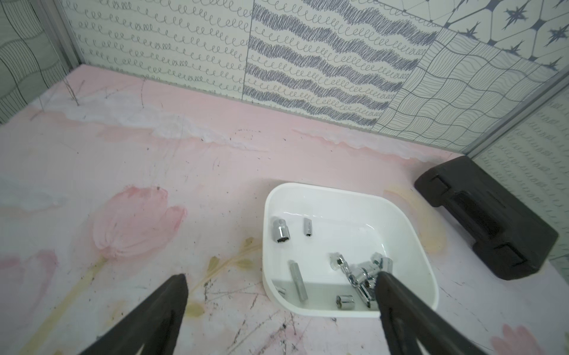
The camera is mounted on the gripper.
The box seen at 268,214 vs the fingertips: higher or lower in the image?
higher
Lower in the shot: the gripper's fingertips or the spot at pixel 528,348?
the spot at pixel 528,348
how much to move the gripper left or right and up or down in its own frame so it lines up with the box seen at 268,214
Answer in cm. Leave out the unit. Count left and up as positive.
2, -8
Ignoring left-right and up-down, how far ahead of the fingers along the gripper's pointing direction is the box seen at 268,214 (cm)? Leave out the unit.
15
